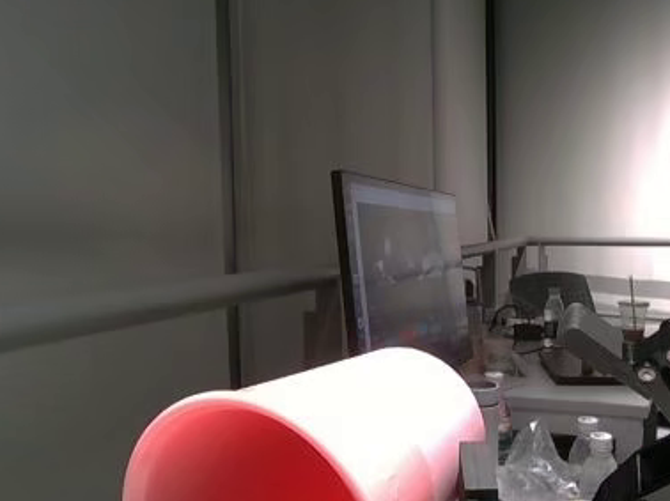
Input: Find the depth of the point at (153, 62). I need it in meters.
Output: 1.149
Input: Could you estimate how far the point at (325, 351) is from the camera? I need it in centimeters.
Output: 136.1
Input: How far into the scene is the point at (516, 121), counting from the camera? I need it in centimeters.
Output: 310.1
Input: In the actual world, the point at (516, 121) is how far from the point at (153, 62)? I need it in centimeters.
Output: 226.4
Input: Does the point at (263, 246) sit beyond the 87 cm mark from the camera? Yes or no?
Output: yes
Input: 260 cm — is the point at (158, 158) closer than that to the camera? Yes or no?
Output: yes
